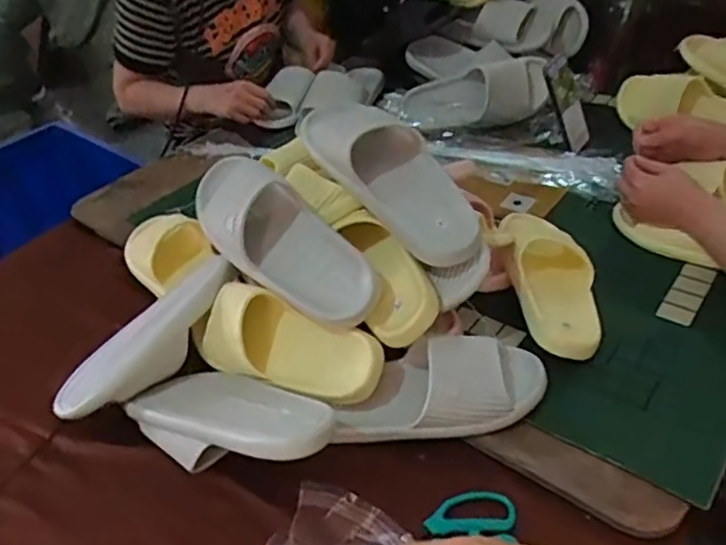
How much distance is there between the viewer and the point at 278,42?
1480 mm

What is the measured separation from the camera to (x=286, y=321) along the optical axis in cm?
71.5

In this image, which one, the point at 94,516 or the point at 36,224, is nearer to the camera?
the point at 94,516

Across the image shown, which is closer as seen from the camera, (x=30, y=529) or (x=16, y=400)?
(x=30, y=529)

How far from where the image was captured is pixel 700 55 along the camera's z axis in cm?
115.1

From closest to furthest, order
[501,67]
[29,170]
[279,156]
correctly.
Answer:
[279,156]
[501,67]
[29,170]

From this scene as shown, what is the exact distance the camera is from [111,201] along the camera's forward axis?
1097mm

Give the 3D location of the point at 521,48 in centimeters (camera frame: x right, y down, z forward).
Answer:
(29.9, -42.1, 119.9)

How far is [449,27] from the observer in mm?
1317

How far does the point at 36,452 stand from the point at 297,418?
13.06 inches

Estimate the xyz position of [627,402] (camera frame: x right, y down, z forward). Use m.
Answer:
(0.287, 0.141, 0.689)

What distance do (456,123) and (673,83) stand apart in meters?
0.39

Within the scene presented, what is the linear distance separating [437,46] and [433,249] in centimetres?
75.5

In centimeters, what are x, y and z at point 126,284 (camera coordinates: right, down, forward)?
(-33.9, 1.7, 91.4)

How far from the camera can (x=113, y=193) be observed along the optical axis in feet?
3.69

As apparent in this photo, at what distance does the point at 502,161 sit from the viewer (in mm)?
1094

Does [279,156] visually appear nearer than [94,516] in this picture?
No

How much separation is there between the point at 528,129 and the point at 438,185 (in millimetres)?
505

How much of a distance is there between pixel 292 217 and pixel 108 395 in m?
0.28

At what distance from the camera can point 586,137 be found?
3.630 feet

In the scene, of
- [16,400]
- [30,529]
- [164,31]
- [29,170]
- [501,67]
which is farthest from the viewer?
[29,170]

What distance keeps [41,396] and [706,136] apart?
0.98m

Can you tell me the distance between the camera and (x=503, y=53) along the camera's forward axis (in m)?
1.22
